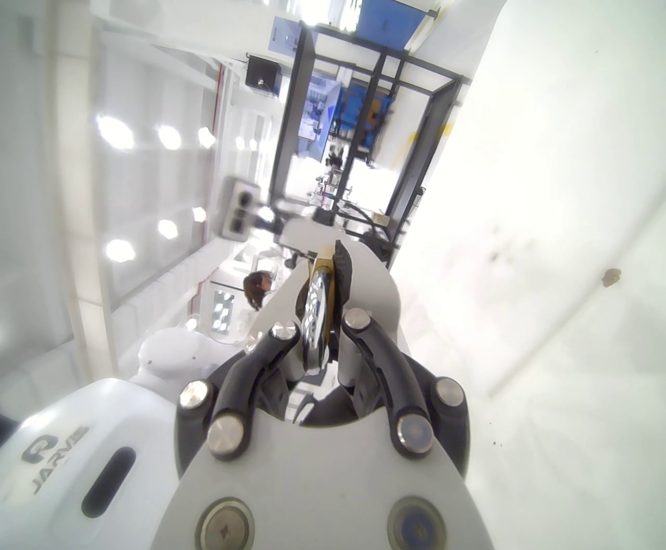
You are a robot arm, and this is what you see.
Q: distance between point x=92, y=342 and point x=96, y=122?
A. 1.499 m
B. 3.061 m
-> B. 3.061 m
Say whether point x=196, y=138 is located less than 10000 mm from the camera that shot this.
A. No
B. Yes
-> B. Yes
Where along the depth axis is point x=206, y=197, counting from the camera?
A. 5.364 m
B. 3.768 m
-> A. 5.364 m
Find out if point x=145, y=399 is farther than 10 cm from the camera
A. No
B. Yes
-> B. Yes
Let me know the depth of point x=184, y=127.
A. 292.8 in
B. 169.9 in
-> B. 169.9 in
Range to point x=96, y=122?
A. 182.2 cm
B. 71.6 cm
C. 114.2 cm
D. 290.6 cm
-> D. 290.6 cm
